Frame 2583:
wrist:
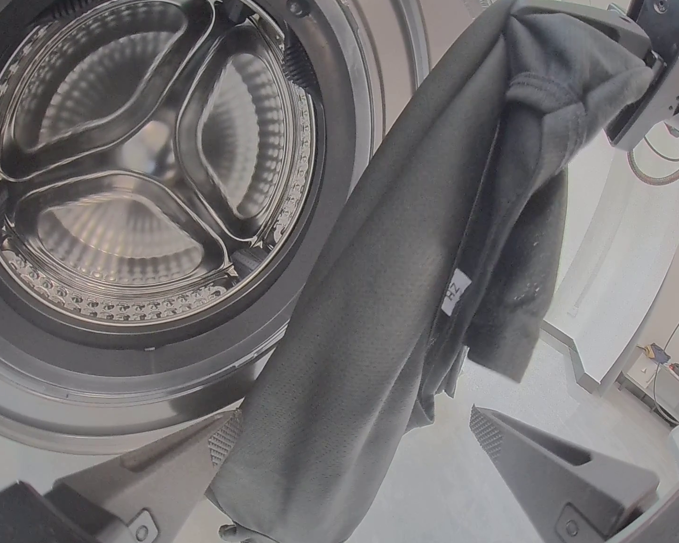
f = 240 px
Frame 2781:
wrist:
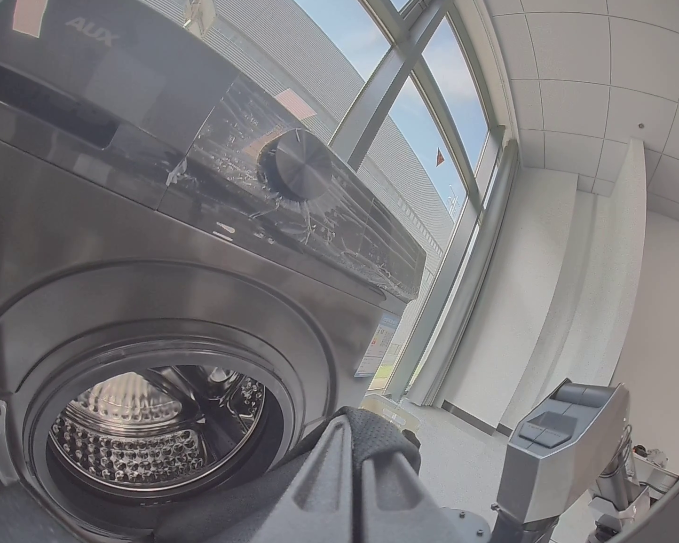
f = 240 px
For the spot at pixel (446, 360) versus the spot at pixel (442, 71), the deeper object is the spot at pixel (446, 360).
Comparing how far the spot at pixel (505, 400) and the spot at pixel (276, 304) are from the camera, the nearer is the spot at pixel (276, 304).
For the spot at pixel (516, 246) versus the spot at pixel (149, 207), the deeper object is the spot at pixel (516, 246).
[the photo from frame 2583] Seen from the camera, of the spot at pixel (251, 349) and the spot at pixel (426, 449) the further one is the spot at pixel (426, 449).
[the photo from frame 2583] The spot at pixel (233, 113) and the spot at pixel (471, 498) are nine hundred thirty-eight millimetres apart.
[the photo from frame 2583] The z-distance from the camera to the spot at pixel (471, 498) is three hundred eighty millimetres.
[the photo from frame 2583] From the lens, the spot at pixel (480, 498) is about three hundred eighty millimetres away.
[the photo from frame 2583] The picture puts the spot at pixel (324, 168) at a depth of two hundred thirty millimetres.
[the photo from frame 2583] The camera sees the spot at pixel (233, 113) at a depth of three hundred fifty-nine millimetres.
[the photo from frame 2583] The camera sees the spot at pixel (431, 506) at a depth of three hundred fifty-eight millimetres.
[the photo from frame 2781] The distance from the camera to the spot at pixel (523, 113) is one thousand six hundred thirty-nine millimetres.
